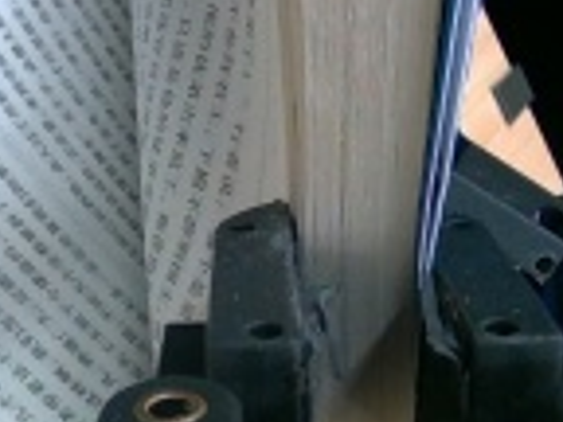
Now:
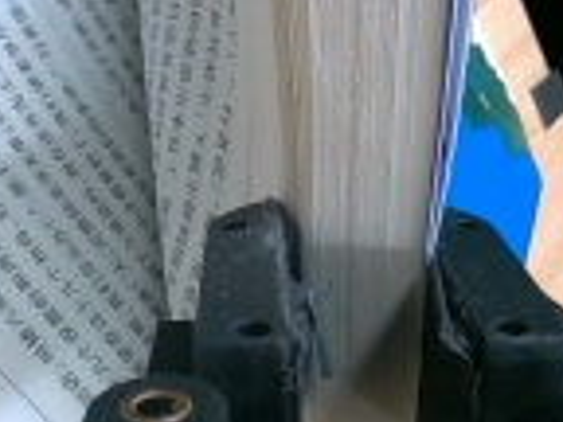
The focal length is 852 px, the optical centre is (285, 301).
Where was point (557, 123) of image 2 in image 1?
[519, 117]
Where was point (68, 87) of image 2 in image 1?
[1, 136]
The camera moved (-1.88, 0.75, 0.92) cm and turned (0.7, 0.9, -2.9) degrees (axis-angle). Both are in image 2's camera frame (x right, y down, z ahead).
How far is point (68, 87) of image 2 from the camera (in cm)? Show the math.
Match in image 1: (1, 136)
Lens distortion: small
With the camera's turn undone = (1, 136) rotated by (-0.7, -0.9, 2.9) degrees = (-5, 131)
Disparity in x = -5 - 68 = -73 px
Pixels from centre = -5 - 285 = -290 px
Depth = (focal length × move right - pixels from centre × move ahead) / disparity = (852 × (-1.88) - (-290) × 0.92) / (-73) = (-1601.76 - (-266.8)) / (-73) = -1334.96 / (-73) = 18.3 cm
